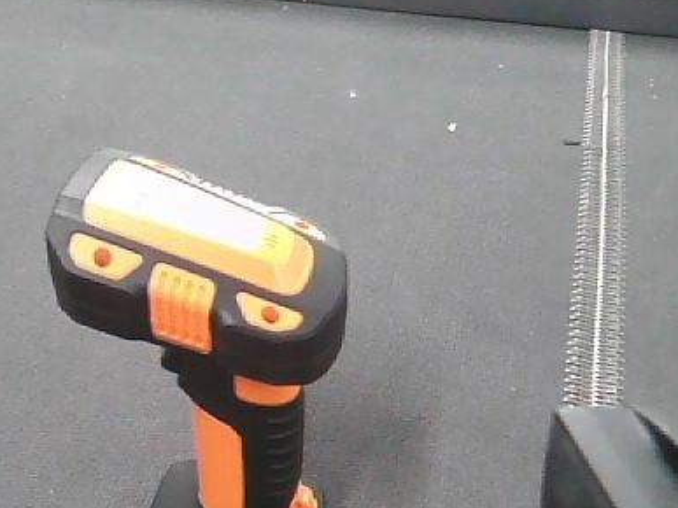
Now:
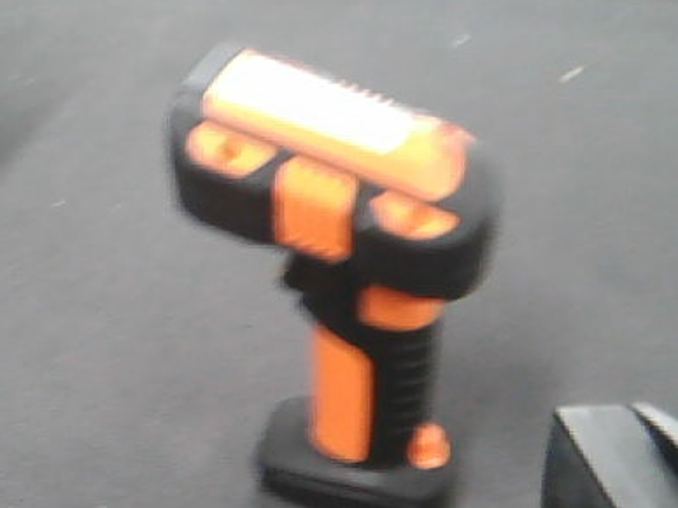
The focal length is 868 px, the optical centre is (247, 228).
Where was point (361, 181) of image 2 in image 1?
[216, 280]
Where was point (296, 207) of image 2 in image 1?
[163, 306]
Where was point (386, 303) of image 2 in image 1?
[251, 384]
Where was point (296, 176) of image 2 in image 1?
[162, 279]
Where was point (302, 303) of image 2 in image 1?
[178, 384]
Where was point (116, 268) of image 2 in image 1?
[18, 334]
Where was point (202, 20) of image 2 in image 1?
[107, 75]
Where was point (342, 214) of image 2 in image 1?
[203, 313]
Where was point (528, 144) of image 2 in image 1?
[410, 197]
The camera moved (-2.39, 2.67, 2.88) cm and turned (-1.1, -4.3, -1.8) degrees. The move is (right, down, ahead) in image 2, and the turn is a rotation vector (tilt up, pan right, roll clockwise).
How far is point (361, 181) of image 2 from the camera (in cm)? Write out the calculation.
Match in image 1: (216, 280)
Lens distortion: small
Corrected for the turn = (216, 280) rotated by (1.1, 4.3, 1.8) degrees = (280, 263)
Shift in y = 263 - 181 = 82 px
Pixels from centre = 263 - 228 = 35 px
Depth = (focal length * move down - pixels from centre * move ahead) / shift = (868 * 2.67 - 35 * 2.88) / 82 = (2317.56 - 100.8) / 82 = 2216.76 / 82 = 27.0 cm
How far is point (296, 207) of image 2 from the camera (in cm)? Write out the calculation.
Match in image 1: (163, 306)
Lens distortion: small
Corrected for the turn = (163, 306) rotated by (1.1, 4.3, 1.8) degrees = (226, 287)
Shift in y = 287 - 207 = 80 px
Pixels from centre = 287 - 228 = 59 px
Depth = (focal length * move down - pixels from centre * move ahead) / shift = (868 * 2.67 - 59 * 2.88) / 80 = (2317.56 - 169.92) / 80 = 2147.64 / 80 = 26.8 cm
